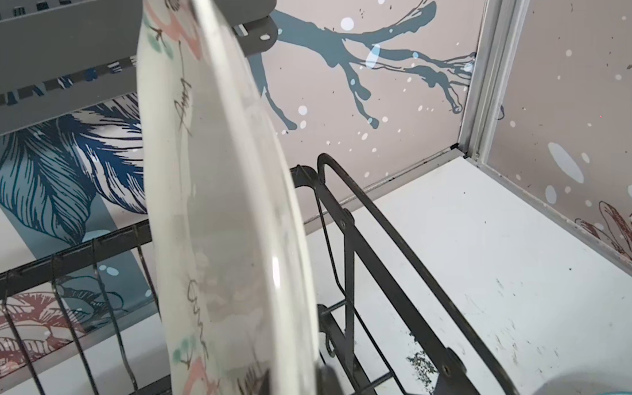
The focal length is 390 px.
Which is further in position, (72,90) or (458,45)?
(458,45)

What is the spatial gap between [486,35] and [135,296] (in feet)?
1.981

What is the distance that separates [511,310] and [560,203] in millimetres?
240

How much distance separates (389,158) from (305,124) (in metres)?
0.187

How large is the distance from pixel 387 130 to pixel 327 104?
5.17 inches

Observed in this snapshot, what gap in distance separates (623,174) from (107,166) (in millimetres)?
628

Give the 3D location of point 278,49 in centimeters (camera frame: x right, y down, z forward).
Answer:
(-4.4, -16.0, 43.2)

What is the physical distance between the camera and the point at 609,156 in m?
0.523

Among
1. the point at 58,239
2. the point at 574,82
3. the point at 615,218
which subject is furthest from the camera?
the point at 615,218

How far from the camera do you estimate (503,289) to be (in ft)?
1.605

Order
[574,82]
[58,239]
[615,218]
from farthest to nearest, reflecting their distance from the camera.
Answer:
[615,218], [574,82], [58,239]

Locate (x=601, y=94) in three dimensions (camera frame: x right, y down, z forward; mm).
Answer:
(357, -123, 496)

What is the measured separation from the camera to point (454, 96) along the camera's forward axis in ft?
2.081

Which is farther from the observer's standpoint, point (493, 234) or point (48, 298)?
point (493, 234)

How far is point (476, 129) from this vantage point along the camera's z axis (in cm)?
66.9

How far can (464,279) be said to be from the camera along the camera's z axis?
50.1 cm

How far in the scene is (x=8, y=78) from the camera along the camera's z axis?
175 millimetres

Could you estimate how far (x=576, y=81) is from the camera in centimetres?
51.7

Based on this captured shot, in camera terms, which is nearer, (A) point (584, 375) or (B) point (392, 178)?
(A) point (584, 375)

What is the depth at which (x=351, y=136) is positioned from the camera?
56.8cm

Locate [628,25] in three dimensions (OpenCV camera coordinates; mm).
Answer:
(352, -183, 441)

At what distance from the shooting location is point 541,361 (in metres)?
0.432

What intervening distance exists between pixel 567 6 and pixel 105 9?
542 mm
